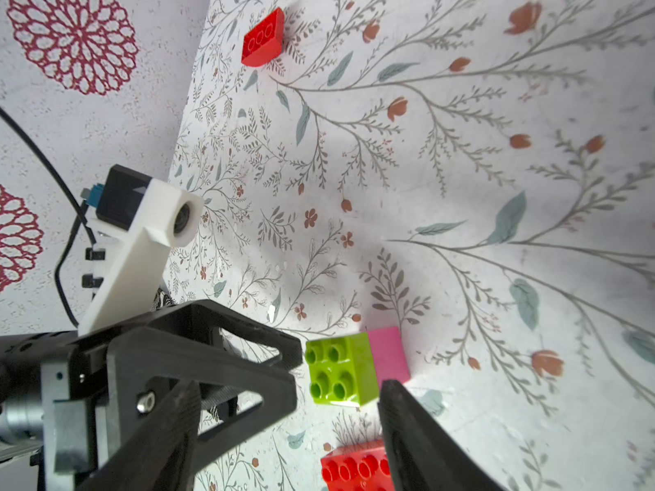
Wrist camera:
Estimate the straight-line distance from the gripper tips to the pink brick. Answer: 4 inches
Does the extended centerline of the gripper come within 0.64 inches of the green toy block? Write 1 for yes and 0 for no. Answer: 0
Would moving the gripper 0.9 inches in its pointing direction leave it still before the green toy block? Write 1 for yes and 0 for no. Answer: 1
